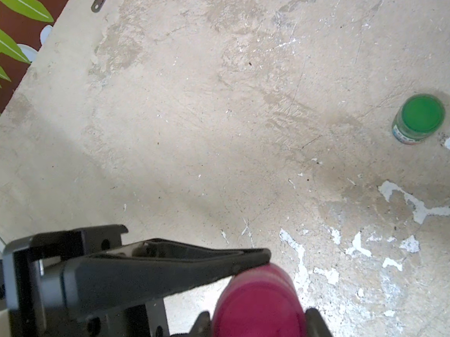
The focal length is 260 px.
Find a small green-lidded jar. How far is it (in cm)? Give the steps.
Location: (420, 116)
Edge pixels: (402, 106), (434, 132)
Size in pixels = sqrt((434 - 402)^2 + (132 - 106)^2) = 41 px
Actual size ≈ 3.2 cm
Distance = focal length * actual size / size in pixels = 260 * 3.2 / 41 = 20.3 cm
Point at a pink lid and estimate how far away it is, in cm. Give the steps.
Location: (260, 316)
Edge pixels: (212, 327), (305, 327)
Size in pixels = 305 - 212 = 93 px
Actual size ≈ 3.1 cm
Distance = focal length * actual size / size in pixels = 260 * 3.1 / 93 = 8.7 cm
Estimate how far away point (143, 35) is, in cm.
35.9
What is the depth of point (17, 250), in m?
0.105
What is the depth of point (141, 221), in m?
0.312
